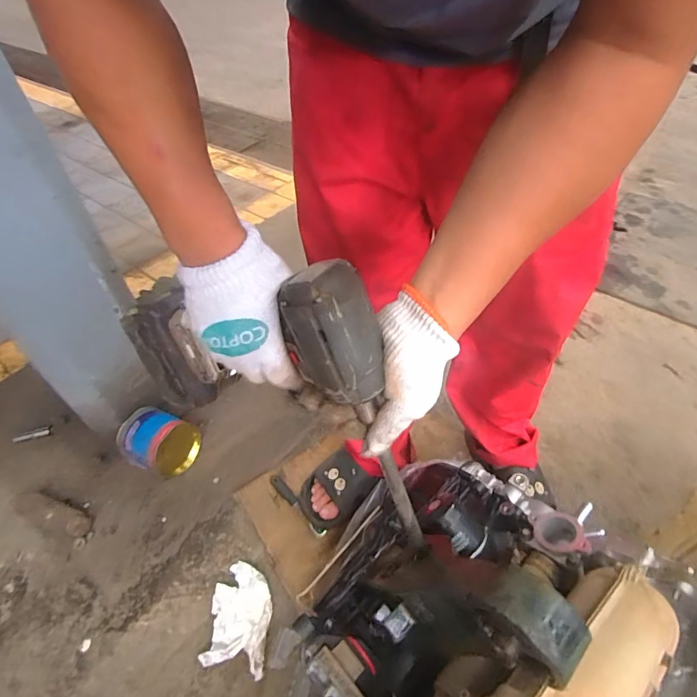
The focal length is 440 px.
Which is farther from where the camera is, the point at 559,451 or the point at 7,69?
the point at 559,451

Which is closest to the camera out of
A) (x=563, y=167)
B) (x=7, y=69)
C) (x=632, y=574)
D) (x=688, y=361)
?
(x=563, y=167)

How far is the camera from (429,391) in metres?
0.37

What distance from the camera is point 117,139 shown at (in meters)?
0.33

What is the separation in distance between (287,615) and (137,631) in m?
0.25

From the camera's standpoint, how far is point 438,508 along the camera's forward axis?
0.57 metres

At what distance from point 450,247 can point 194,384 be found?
29.2 cm

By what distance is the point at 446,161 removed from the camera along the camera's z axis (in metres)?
0.49

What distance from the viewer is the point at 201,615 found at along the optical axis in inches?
30.00

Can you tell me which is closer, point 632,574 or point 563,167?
point 563,167

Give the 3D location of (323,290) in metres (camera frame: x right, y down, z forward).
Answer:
(-0.019, -0.042, 0.319)

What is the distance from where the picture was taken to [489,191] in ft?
1.06

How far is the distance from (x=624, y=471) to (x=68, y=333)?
3.674ft

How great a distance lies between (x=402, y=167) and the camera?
1.679 feet

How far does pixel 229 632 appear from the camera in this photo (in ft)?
2.40

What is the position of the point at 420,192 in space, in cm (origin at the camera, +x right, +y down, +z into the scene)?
(8.9, -19.3, 53.8)

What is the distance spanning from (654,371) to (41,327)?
4.339 ft

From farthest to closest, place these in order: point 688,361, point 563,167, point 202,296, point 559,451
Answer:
point 688,361
point 559,451
point 202,296
point 563,167

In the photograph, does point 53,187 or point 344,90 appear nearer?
point 344,90

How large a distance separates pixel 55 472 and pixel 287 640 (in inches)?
23.87

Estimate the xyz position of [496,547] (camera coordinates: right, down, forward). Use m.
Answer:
(0.201, 0.270, 0.591)

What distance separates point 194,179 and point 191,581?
0.72m

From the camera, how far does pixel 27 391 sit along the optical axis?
1.07m
